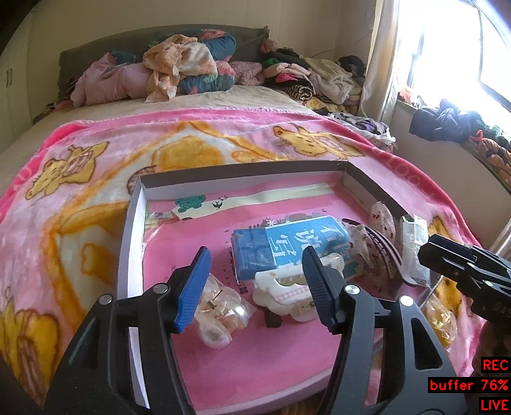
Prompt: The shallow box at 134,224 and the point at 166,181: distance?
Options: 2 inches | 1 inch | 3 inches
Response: 3 inches

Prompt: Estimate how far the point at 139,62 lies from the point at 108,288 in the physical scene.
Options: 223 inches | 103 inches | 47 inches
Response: 47 inches

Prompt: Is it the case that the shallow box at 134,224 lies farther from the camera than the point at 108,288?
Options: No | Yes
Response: Yes

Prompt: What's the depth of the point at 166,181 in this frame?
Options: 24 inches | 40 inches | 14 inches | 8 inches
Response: 8 inches

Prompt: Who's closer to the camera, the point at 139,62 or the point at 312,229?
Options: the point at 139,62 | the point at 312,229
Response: the point at 312,229

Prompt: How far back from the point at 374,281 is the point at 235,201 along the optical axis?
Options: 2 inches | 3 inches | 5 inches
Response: 3 inches

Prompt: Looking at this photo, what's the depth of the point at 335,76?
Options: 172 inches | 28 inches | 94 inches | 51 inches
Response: 51 inches

